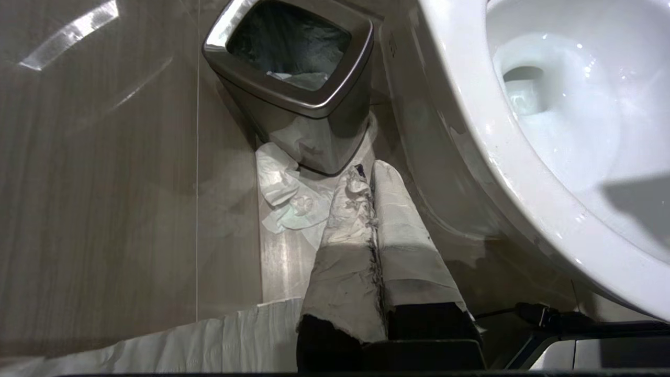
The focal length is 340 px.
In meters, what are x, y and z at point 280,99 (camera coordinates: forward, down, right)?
(0.476, -0.132, -0.080)

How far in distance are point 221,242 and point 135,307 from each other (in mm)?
217

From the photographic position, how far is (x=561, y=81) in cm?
50.7

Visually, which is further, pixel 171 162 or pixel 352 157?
pixel 352 157

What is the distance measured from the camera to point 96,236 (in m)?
0.272

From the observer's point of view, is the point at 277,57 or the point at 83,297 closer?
the point at 83,297

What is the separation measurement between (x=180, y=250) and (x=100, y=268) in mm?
132

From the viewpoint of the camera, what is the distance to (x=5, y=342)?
0.196 metres

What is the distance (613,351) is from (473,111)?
1.102 feet

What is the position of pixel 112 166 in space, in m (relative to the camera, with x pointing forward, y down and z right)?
(0.300, -0.024, -0.200)

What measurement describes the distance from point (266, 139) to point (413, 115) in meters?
0.317

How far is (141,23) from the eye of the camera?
0.373m

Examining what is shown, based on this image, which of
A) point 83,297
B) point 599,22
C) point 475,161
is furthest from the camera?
point 599,22

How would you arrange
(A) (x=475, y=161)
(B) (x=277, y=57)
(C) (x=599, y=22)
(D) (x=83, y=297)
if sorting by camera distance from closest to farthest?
1. (D) (x=83, y=297)
2. (A) (x=475, y=161)
3. (C) (x=599, y=22)
4. (B) (x=277, y=57)

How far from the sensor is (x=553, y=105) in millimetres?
509

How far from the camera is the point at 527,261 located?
63.9 cm

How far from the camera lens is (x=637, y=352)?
1.299ft

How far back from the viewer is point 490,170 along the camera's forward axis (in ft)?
1.010

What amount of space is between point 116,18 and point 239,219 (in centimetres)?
36.4

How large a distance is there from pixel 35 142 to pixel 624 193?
1.935 ft

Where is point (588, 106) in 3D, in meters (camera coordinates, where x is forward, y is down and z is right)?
(0.478, -0.124, 0.354)

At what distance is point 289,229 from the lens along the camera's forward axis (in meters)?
0.718

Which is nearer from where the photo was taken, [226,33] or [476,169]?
[476,169]
